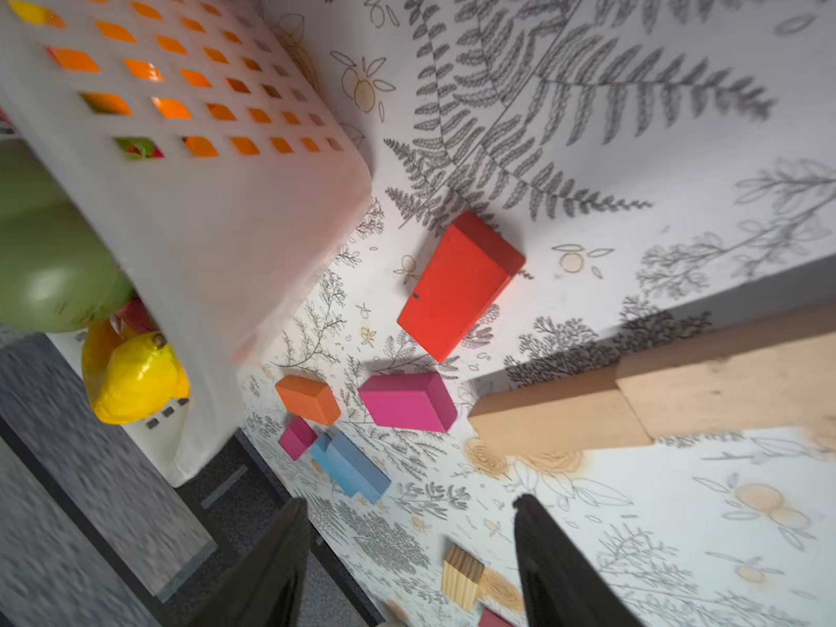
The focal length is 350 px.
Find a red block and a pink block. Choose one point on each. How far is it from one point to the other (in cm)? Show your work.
Red block: at (474, 264), depth ~ 13.4 cm
Pink block: at (408, 401), depth ~ 20.2 cm
Offset in the image plane ~ 6.9 cm
Depth offset = 20.2 - 13.4 = 6.8 cm
Distance = sqrt(offset in the image plane**2 + depth offset**2) = sqrt(6.9**2 + 6.8**2) = 9.7 cm
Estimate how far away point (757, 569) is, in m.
0.14
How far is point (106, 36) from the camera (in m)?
0.08
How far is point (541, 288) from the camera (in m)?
0.14
